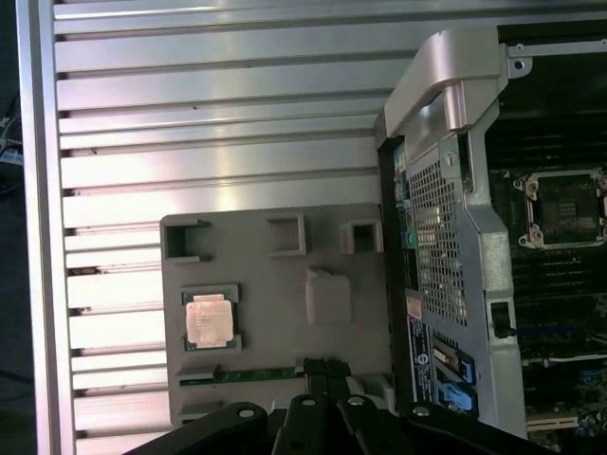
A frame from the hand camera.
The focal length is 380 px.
Input: Not the pixel distance, the real one: how far is the point at (484, 36) from the bare processor socket at pixel (561, 204)? (Unit: inches) Leave out the unit.
Output: 8.9
Input: depth check: the point at (484, 36) beyond the bare processor socket at pixel (561, 204)?
Output: No
Input: Tell me how far it is between the point at (578, 218) and the point at (471, 347). (Unit: inches) Leave out the unit.
Output: 8.9
Input: Let me know the depth of the point at (26, 33). (Unit: inches) Leave out the unit.
Output: 14.8
Input: The point at (382, 146) and the point at (26, 33): distance? (Unit: inches) Leave out the unit.
Output: 14.8
